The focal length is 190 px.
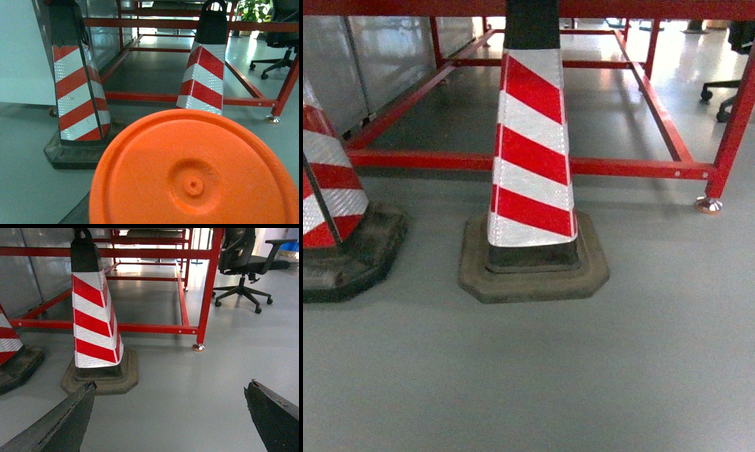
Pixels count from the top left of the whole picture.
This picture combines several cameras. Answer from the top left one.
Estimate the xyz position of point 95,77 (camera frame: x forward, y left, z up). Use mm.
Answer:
(803, 245, 168)

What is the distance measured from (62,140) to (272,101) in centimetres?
117.9

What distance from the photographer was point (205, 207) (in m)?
0.07

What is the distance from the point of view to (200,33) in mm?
711

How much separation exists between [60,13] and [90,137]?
19.45 inches

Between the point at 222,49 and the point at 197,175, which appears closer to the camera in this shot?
the point at 197,175

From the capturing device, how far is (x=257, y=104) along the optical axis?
1.14 meters

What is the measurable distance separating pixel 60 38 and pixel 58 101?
24.1cm

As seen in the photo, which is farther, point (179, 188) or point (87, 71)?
point (87, 71)

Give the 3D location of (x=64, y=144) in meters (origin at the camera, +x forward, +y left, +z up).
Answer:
(0.853, 0.402, -0.130)

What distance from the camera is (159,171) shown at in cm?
8.1

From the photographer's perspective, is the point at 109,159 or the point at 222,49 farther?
the point at 222,49

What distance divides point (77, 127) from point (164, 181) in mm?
809

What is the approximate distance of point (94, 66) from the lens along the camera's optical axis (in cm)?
80.8

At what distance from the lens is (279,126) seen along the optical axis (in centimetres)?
115.8

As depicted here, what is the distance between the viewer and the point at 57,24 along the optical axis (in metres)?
0.65

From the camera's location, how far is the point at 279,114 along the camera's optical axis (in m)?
1.16
